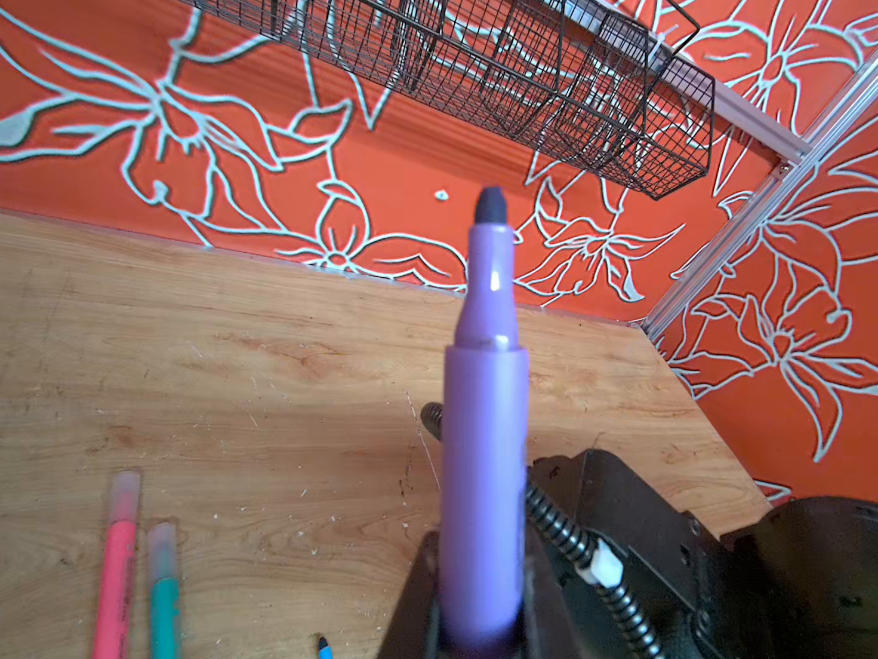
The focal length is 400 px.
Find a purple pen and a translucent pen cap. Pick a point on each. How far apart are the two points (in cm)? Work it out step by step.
Purple pen: pixel (486, 359), depth ≈ 6.3 cm
Translucent pen cap: pixel (164, 534), depth ≈ 28.4 cm
Difference in the image plane ≈ 25.8 cm
Depth difference = 28.4 - 6.3 = 22.1 cm
Straight-line distance = √(difference in the image plane² + depth difference²) = √(25.8² + 22.1²) = 34.0 cm
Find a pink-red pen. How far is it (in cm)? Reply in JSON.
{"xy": [112, 624], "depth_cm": 23.9}
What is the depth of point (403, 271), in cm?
63.9
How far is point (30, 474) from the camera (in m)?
0.280
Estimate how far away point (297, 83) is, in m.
0.440
